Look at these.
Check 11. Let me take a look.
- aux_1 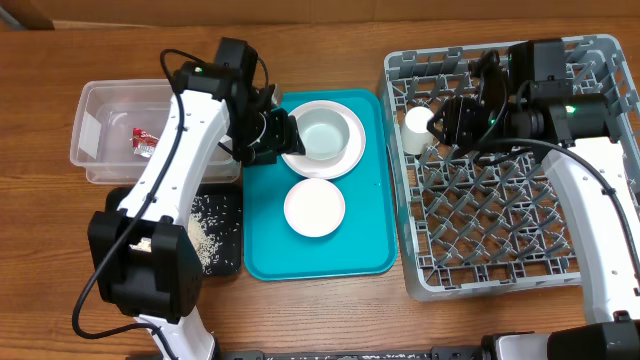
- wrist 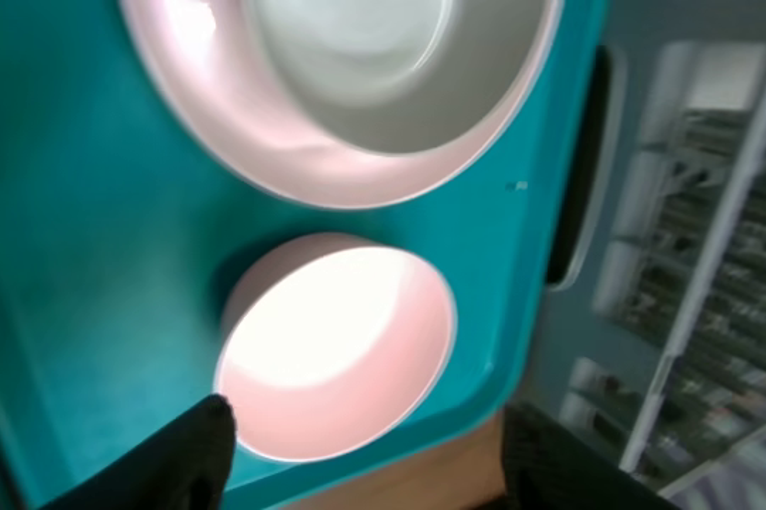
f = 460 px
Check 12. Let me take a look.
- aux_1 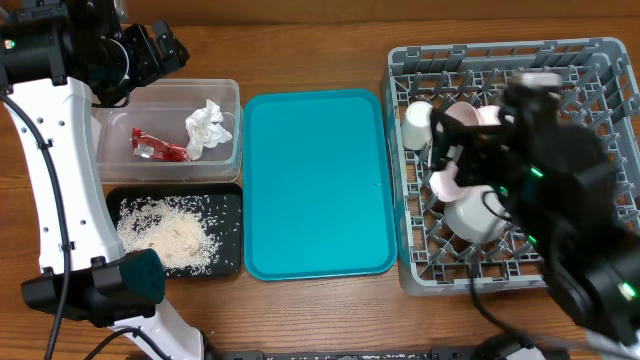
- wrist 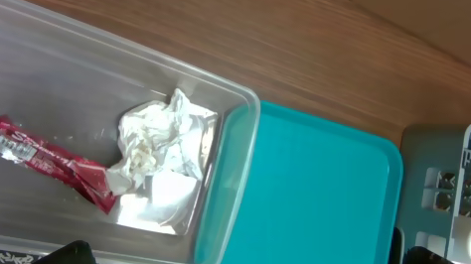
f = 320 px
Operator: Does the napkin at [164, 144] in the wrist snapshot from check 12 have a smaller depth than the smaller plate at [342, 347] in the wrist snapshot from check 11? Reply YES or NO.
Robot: NO
